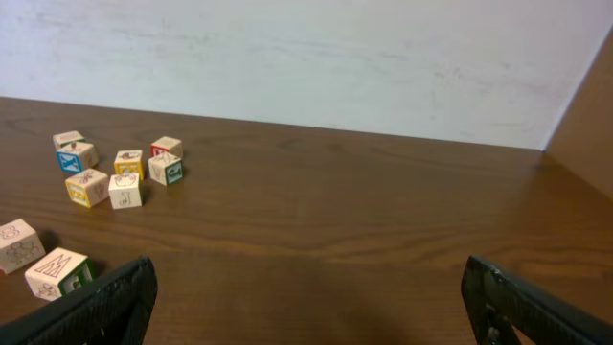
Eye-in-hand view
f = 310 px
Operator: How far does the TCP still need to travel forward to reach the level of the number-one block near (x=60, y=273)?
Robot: 11.3 centimeters
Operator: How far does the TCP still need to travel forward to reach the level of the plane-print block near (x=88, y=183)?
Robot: 23.1 centimeters
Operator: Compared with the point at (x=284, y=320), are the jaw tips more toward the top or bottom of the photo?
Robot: Top
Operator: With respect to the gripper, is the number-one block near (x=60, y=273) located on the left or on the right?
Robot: Left
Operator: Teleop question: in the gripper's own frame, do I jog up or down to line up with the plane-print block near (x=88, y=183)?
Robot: Down
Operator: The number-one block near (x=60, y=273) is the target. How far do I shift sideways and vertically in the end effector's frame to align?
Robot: 19.1 centimeters left, then 10.2 centimeters down
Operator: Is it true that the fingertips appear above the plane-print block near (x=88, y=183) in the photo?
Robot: No
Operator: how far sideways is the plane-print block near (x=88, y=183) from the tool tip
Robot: 23.9 centimeters left
